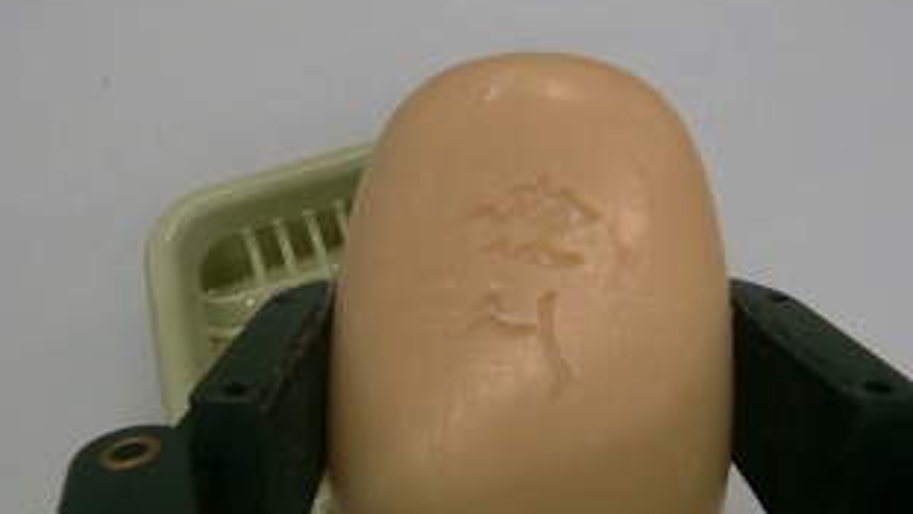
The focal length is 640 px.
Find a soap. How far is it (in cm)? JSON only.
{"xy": [529, 433], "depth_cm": 7.2}
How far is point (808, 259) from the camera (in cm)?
19.5
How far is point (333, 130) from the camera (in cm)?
21.7
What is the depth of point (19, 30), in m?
0.239
